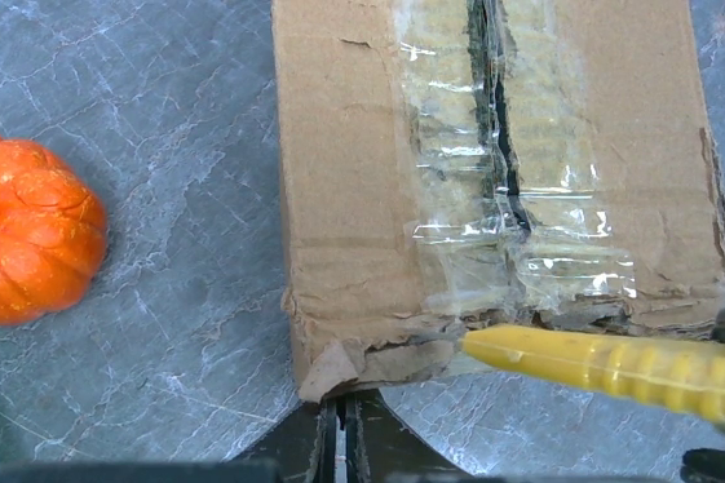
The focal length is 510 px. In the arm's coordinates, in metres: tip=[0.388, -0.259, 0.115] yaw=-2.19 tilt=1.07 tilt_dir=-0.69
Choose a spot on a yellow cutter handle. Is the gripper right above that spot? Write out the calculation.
Yellow cutter handle: at (706, 380)
Spot straight below the gripper: (342, 377)
Gap right in the image ≈ 0.034 m
Gap up in the image ≈ -0.006 m
Image right, in the arm's axes = (cos(yaw), sin(yaw)) = (cos(-2.19), sin(-2.19)) = (-0.580, -0.814)
Image up, in the arm's axes = (-sin(yaw), cos(yaw)) = (0.814, -0.580)
Move = gap right × image right + gap up × image up = 0.034 × (-0.580, -0.814) + (-0.006) × (0.814, -0.580) = (-0.025, -0.024) m
New position = tip + move = (0.388, -0.259) + (-0.025, -0.024) = (0.363, -0.283) m
Length of the move = √((-0.025)² + (-0.024)²) = 0.035 m
Lined up (within 0.02 m)? 0.035 ≥ 0.02, so no
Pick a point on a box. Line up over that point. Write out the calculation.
Box: at (502, 160)
Spot straight below the gripper: (342, 377)
Gap right in the image ≈ 0.038 m
Gap up in the image ≈ 0.054 m
Image right, in the arm's axes = (cos(yaw), sin(yaw)) = (cos(-2.19), sin(-2.19)) = (-0.580, -0.814)
Image up, in the arm's axes = (-sin(yaw), cos(yaw)) = (0.814, -0.580)
Move = gap right × image right + gap up × image up = 0.038 × (-0.580, -0.814) + 0.054 × (0.814, -0.580) = (0.022, -0.062) m
New position = tip + move = (0.388, -0.259) + (0.022, -0.062) = (0.410, -0.321) m
Length of the move = √(0.022² + (-0.062)²) = 0.066 m
Already lined up (within 0.02 m)? 0.066 ≥ 0.02, so no
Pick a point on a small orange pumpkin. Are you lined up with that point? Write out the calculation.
Small orange pumpkin: at (16, 235)
Spot straight below the gripper: (342, 377)
Gap right in the image ≈ -0.119 m
Gap up in the image ≈ 0.055 m
Image right, in the arm's axes = (cos(yaw), sin(yaw)) = (cos(-2.19), sin(-2.19)) = (-0.580, -0.814)
Image up, in the arm's axes = (-sin(yaw), cos(yaw)) = (0.814, -0.580)
Move = gap right × image right + gap up × image up = -0.119 × (-0.580, -0.814) + 0.055 × (0.814, -0.580) = (0.114, 0.065) m
New position = tip + move = (0.388, -0.259) + (0.114, 0.065) = (0.502, -0.194) m
Length of the move = √(0.114² + 0.065²) = 0.131 m
Lined up (within 0.02 m)? 0.131 ≥ 0.02, so no
